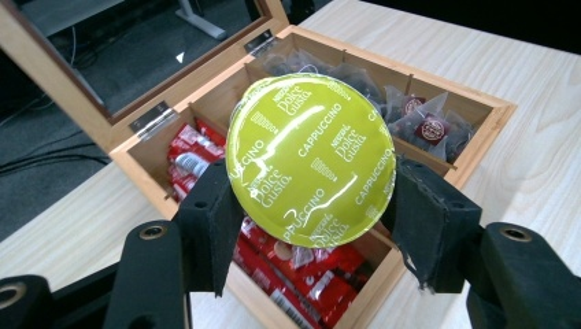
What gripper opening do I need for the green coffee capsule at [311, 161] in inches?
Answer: 2.0 in.
